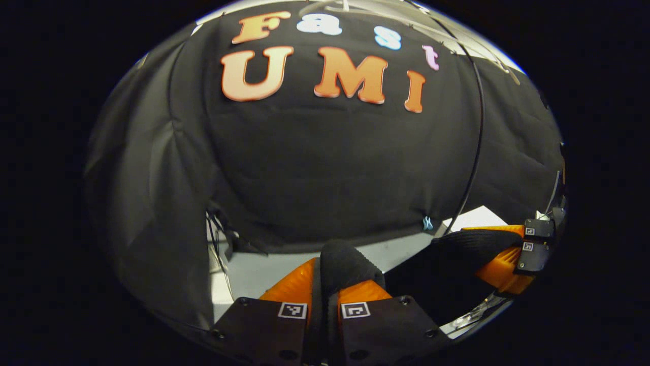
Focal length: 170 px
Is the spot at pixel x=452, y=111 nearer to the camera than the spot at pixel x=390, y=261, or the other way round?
spot at pixel x=452, y=111

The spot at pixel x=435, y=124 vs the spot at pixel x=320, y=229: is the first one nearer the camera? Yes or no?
yes

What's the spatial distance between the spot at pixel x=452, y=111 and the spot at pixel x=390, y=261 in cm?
119.2

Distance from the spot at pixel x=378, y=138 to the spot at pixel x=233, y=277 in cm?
120.5

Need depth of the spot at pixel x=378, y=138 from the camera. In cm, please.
71.4

